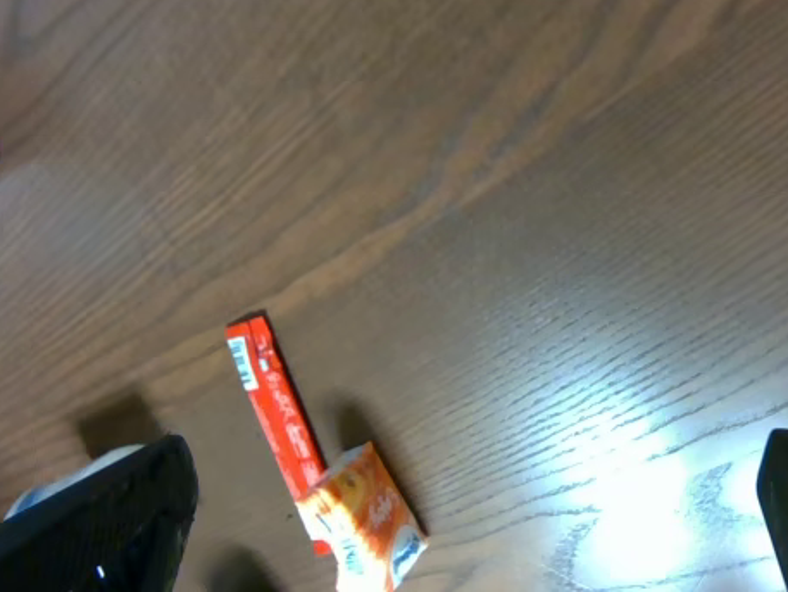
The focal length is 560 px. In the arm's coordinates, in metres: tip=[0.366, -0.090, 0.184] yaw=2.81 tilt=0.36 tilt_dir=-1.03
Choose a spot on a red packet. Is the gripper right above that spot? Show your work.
Red packet: pixel (252, 342)
Where the gripper would land: (579, 275)
Offset right in the image: about -0.193 m
Offset up in the image: about -0.051 m
Image right, in the arm's axes = (cos(yaw), sin(yaw)) = (cos(2.81), sin(2.81)) = (-0.946, 0.326)
Image up, in the arm's axes = (-sin(yaw), cos(yaw)) = (-0.326, -0.946)
Move = offset right * image right + offset up * image up = -0.193 * (-0.946, 0.326) + (-0.051) * (-0.326, -0.946) = (0.199, -0.015) m
Target = tip + move = (0.366, -0.090) + (0.199, -0.015) = (0.565, -0.105) m
Distance to move = sqrt(0.199^2 + (-0.015)^2) = 0.200 m
Lined up (within 0.02 m)? 0.200 >= 0.02, so no
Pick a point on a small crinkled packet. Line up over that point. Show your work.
Small crinkled packet: pixel (356, 513)
Where the gripper would land: (579, 275)
Offset right in the image: about -0.108 m
Offset up in the image: about -0.127 m
Image right, in the arm's axes = (cos(yaw), sin(yaw)) = (cos(2.81), sin(2.81)) = (-0.946, 0.326)
Image up, in the arm's axes = (-sin(yaw), cos(yaw)) = (-0.326, -0.946)
Move = offset right * image right + offset up * image up = -0.108 * (-0.946, 0.326) + (-0.127) * (-0.326, -0.946) = (0.144, 0.085) m
Target = tip + move = (0.366, -0.090) + (0.144, 0.085) = (0.510, -0.005) m
Distance to move = sqrt(0.144^2 + 0.085^2) = 0.167 m
Lined up to begin with (within 0.02 m)? 0.167 >= 0.02, so no
